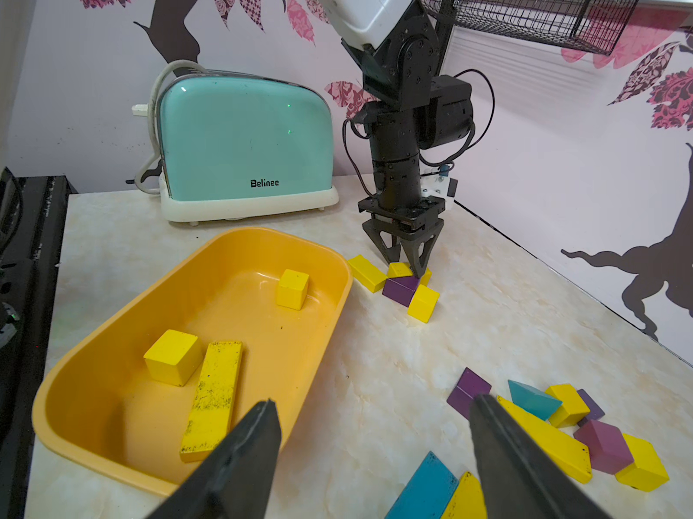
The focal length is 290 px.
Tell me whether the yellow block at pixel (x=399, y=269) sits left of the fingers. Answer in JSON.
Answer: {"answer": false}
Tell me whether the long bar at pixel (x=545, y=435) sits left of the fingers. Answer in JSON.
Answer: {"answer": false}
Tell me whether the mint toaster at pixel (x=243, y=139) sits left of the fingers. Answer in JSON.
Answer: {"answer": true}
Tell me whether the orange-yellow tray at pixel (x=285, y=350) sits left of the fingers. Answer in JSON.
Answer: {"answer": true}
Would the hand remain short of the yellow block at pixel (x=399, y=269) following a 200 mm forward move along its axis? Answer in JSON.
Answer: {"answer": true}
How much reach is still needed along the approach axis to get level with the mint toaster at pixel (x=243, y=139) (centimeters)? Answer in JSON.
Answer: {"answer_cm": 37.0}
